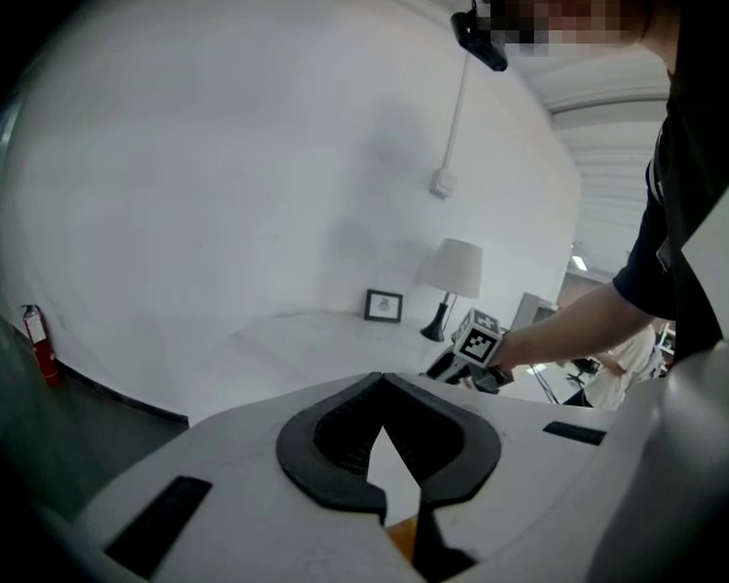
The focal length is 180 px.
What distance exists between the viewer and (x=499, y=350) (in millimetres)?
275

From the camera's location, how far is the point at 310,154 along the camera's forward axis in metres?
0.485

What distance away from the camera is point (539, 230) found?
0.934 meters

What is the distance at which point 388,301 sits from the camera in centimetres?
71.0

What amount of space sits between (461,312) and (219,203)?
1.124m

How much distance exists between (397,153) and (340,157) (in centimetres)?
21.1

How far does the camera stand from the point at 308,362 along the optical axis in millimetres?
383

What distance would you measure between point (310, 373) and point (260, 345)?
0.136m

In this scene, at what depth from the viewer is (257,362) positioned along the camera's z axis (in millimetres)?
333

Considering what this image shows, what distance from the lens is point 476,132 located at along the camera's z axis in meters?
0.595

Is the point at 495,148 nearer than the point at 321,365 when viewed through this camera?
No

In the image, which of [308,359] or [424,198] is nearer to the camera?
[308,359]

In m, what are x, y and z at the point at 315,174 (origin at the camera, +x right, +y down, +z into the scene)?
(-0.159, -0.368, 0.512)

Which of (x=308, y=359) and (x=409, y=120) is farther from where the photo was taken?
(x=409, y=120)

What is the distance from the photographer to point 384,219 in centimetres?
62.3

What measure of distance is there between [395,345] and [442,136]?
835 millimetres

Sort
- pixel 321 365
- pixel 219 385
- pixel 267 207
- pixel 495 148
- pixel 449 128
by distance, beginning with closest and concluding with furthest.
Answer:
pixel 219 385 → pixel 321 365 → pixel 267 207 → pixel 449 128 → pixel 495 148

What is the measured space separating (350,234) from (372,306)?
0.276 metres

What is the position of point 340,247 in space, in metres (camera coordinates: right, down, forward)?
(-0.081, -0.150, 0.612)

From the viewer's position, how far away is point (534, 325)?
24.6 cm

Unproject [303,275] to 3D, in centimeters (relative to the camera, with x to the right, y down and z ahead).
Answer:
(-20.6, -5.4, 60.3)

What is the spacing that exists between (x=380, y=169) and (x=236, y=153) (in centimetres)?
47.4

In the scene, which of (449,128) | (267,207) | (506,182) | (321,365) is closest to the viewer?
(321,365)
